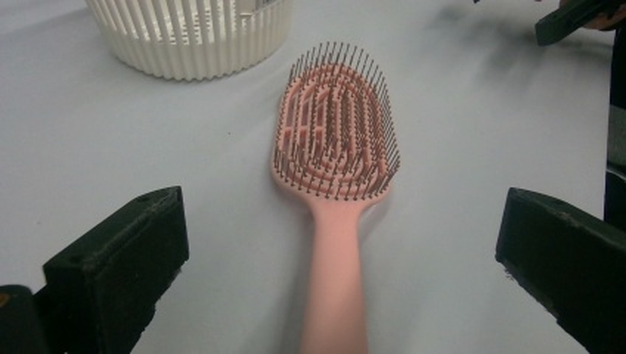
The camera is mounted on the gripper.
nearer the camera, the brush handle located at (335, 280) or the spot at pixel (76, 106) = The brush handle located at (335, 280)
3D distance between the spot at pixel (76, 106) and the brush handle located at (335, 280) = 19.9 cm
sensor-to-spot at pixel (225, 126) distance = 21.2 cm
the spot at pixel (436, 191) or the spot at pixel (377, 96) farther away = The spot at pixel (377, 96)
